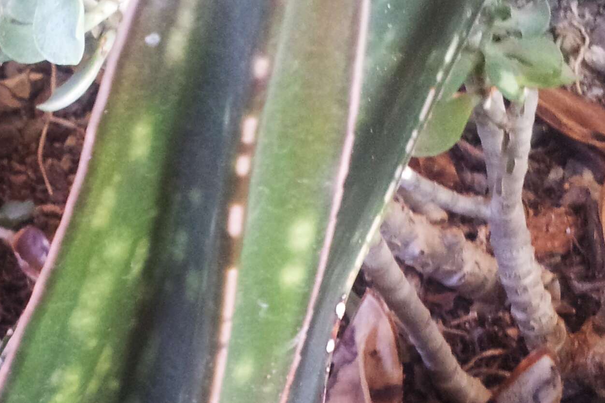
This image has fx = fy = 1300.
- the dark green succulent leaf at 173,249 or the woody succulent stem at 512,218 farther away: The woody succulent stem.
